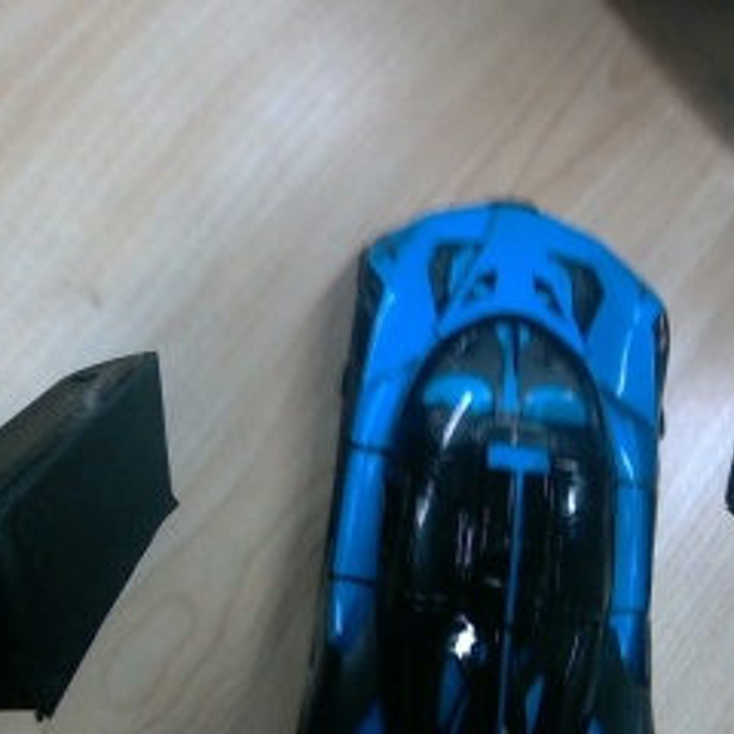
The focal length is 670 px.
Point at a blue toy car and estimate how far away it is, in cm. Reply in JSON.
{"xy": [481, 634], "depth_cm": 11.7}
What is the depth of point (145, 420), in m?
0.094
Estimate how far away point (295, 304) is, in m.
0.161
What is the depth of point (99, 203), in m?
0.163
